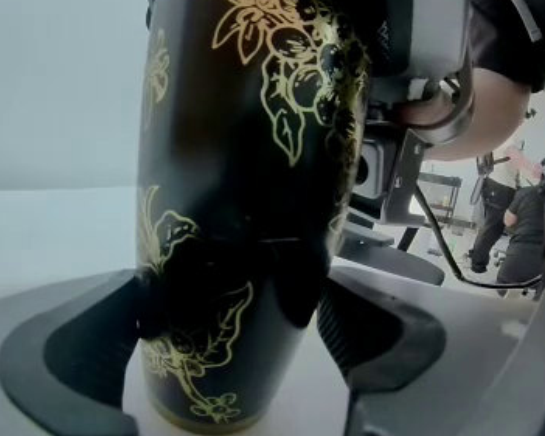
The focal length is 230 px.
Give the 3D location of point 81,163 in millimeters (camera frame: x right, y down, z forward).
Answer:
(-371, -90, 356)

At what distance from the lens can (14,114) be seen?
0.717 feet

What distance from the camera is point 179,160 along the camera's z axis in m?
0.064

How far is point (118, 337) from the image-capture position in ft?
0.287

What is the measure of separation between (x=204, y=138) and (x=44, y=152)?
454mm

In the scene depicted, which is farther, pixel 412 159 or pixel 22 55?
pixel 22 55

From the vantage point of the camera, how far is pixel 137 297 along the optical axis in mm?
95

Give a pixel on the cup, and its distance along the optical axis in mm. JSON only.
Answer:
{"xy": [252, 109], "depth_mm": 59}

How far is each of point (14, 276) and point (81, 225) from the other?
12.4cm

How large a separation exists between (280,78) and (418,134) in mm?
77

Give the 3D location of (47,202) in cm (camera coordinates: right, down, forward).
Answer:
(-32.8, -0.4, 25.2)

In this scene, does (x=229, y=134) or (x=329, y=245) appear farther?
(x=329, y=245)

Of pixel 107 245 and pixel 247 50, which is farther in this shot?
pixel 107 245

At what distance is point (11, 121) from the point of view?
21.9 cm

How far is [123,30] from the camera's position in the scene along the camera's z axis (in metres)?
0.312

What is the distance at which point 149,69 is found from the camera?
0.201 feet

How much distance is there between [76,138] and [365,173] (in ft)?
1.590

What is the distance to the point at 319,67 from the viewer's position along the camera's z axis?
2.35 inches
